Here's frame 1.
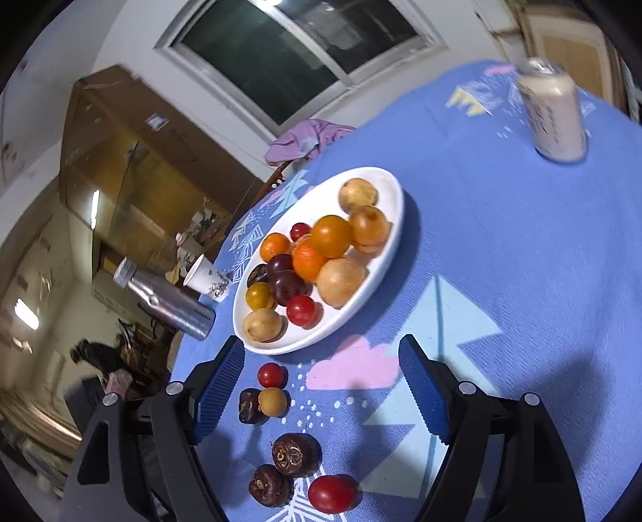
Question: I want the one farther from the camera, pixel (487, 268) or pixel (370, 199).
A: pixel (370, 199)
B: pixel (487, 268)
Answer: A

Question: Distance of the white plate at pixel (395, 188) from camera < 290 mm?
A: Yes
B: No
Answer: A

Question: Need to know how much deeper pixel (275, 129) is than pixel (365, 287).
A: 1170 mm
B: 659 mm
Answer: A

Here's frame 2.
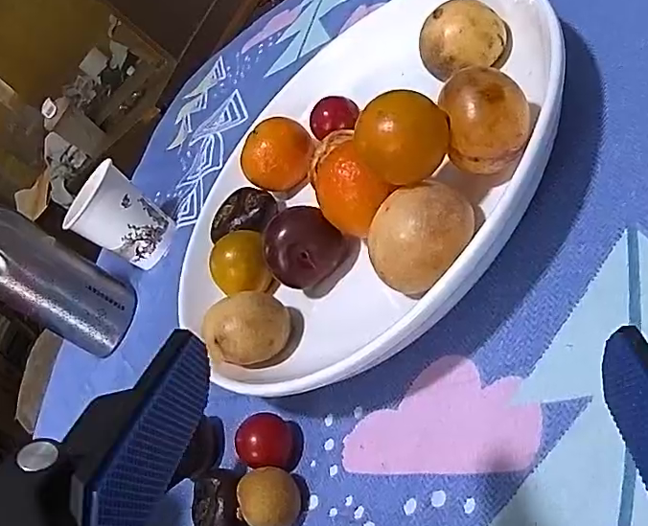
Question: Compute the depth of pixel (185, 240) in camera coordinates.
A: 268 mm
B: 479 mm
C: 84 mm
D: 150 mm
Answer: B

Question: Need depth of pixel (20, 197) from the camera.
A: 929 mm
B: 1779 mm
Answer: B

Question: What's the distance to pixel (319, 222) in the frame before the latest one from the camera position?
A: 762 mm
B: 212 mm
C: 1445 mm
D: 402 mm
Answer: B

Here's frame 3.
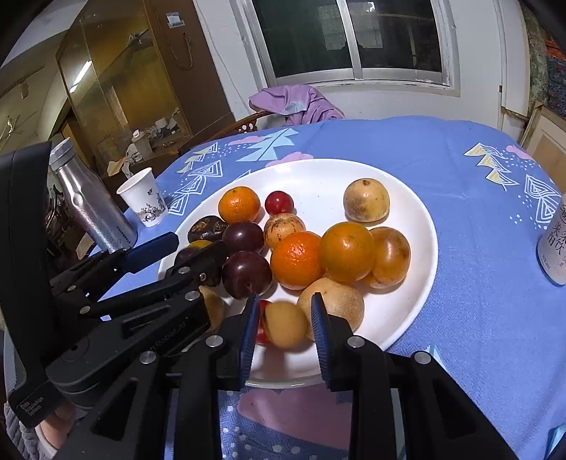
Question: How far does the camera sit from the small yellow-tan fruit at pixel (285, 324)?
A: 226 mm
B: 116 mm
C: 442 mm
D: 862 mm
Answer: B

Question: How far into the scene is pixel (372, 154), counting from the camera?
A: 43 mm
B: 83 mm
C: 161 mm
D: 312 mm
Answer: D

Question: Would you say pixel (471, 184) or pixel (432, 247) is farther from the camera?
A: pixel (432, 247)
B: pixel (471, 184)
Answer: B

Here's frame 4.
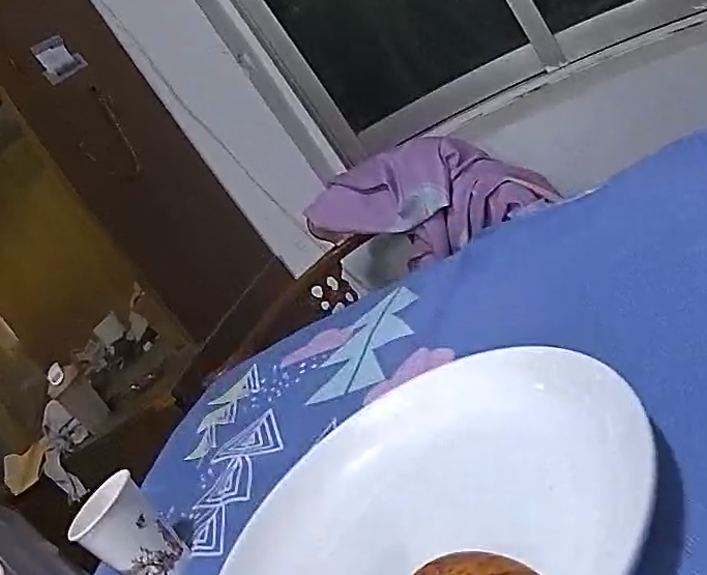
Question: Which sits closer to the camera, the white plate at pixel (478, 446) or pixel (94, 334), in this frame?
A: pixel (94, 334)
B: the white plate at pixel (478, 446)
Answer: B

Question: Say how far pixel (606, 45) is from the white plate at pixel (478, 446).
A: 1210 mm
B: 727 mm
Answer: A

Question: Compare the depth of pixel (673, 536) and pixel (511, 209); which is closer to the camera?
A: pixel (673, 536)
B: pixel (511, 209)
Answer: A

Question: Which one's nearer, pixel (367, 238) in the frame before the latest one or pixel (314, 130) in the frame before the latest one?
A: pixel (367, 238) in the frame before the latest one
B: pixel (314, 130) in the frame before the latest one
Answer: A

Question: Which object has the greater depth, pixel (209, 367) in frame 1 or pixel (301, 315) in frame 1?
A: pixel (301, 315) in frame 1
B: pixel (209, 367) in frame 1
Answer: A

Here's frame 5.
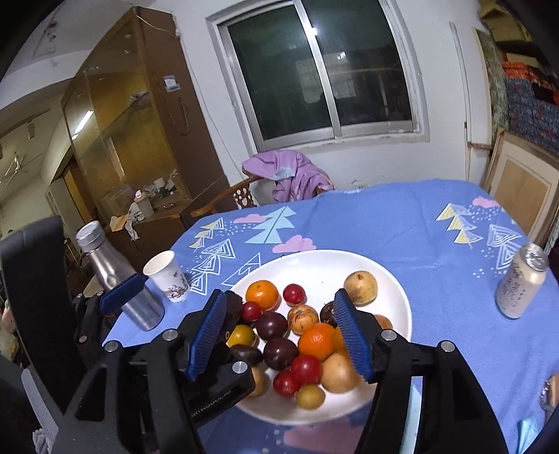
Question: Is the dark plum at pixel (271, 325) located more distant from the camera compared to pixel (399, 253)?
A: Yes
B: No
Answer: B

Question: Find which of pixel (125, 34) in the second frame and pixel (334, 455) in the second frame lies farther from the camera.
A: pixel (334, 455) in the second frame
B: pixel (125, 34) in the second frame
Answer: B

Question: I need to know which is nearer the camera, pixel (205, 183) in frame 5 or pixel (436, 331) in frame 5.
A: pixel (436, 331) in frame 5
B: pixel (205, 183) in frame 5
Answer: A

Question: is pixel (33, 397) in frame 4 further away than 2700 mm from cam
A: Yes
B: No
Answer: B

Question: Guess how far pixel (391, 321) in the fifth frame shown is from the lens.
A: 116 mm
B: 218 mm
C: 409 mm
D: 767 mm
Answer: B

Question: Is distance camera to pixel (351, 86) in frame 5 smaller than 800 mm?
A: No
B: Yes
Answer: A

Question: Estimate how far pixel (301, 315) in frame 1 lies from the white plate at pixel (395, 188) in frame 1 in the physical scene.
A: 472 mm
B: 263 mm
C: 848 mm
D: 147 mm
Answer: D

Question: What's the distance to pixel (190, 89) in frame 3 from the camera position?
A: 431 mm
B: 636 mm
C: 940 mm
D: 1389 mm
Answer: C

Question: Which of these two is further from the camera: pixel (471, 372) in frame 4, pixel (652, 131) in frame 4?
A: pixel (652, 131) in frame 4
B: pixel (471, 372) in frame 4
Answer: A

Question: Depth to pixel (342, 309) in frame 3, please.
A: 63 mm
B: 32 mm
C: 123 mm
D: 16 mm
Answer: C

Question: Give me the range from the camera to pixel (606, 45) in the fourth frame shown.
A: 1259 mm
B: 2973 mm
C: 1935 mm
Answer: A

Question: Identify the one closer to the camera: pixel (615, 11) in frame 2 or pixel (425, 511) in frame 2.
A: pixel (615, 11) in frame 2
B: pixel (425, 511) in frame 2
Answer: B

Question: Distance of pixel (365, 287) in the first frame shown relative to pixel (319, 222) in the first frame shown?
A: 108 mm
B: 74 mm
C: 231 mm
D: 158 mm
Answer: B

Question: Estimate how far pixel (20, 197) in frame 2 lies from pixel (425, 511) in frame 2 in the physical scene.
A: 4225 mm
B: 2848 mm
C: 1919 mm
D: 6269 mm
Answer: C

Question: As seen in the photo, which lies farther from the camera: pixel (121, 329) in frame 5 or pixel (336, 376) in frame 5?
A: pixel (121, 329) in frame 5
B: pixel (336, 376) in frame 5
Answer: A

